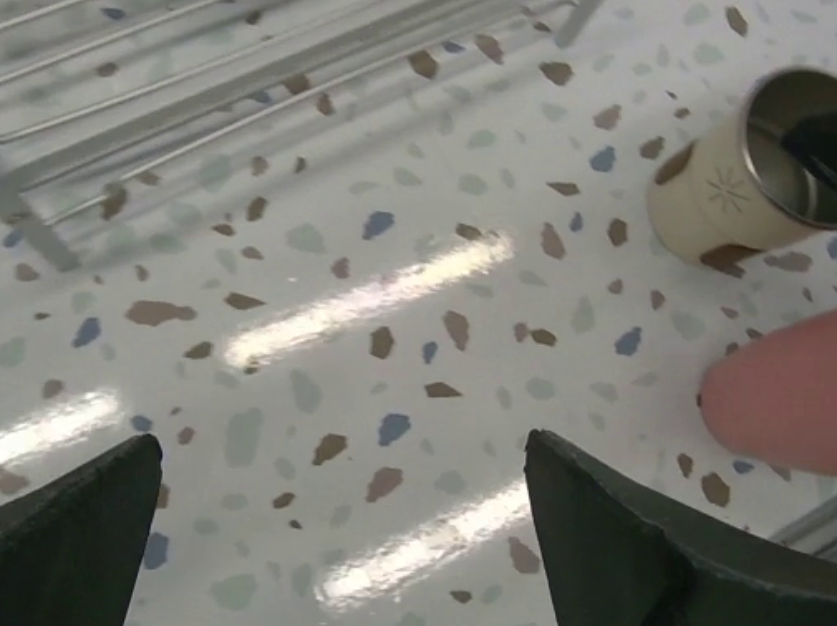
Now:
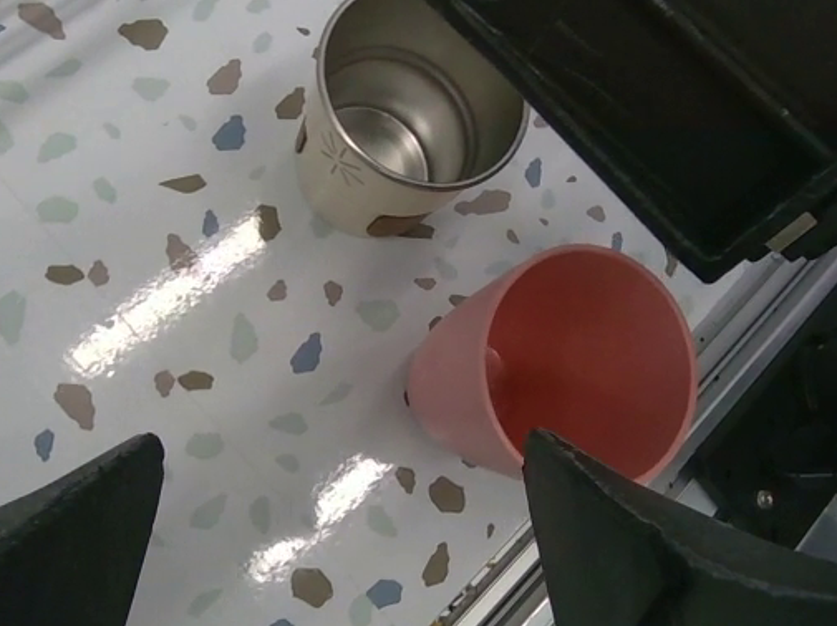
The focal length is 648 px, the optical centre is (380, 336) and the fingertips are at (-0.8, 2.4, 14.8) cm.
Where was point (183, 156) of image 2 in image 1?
[566, 167]
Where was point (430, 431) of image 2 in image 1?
[714, 431]
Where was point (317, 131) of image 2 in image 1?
[711, 164]
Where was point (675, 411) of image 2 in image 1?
out of view
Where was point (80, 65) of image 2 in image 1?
[509, 85]
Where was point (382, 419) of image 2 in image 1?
[675, 411]
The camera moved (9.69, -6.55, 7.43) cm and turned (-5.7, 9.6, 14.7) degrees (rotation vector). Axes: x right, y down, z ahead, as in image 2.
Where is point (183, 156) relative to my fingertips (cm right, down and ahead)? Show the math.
Same point in image 1: (566, 167)
Lens distortion: small
With the camera's turn undone = (566, 167) rotated by (5.7, -9.6, -14.7) degrees = (401, 74)
Parallax in x = 401 - 183 = 218 px
Pixels from centre = 401 - 380 = 21 px
Depth = (focal length * move right - pixels from centre * move ahead) / parallax = (648 * 9.69 - 21 * 7.43) / 218 = (6279.12 - 156.03) / 218 = 6123.09 / 218 = 28.1 cm
Right of the camera = (x - centre x) * depth / focal length = (183 - 380) * 28.1 / 648 = -8.5 cm
Down from the camera = (y - centre y) * depth / focal length = (156 - 336) * 28.1 / 648 = -7.8 cm
From the fingertips = (right, down, depth) - fingertips = (-8.5, -7.8, 28.1) - (-0.8, 2.4, 14.8) = (-7.7, -10.2, 13.3) cm
Is that point where the fingertips would close? no
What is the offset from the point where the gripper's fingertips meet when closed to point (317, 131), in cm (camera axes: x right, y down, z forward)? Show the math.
Same point in image 1: (711, 164)
Lens distortion: small
With the camera's turn undone = (711, 164) rotated by (5.7, -9.6, -14.7) degrees = (535, 43)
Parallax in x = 535 - 317 = 218 px
Pixels from centre = 535 - 380 = 155 px
Depth = (focal length * move right - pixels from centre * move ahead) / parallax = (648 * 9.69 - 155 * 7.43) / 218 = (6279.12 - 1151.65) / 218 = 5127.47 / 218 = 23.5 cm
Right of the camera = (x - centre x) * depth / focal length = (317 - 380) * 23.5 / 648 = -2.3 cm
Down from the camera = (y - centre y) * depth / focal length = (131 - 336) * 23.5 / 648 = -7.4 cm
From the fingertips = (right, down, depth) - fingertips = (-2.3, -7.4, 23.5) - (-0.8, 2.4, 14.8) = (-1.5, -9.8, 8.7) cm
Is that point where the fingertips would close? no
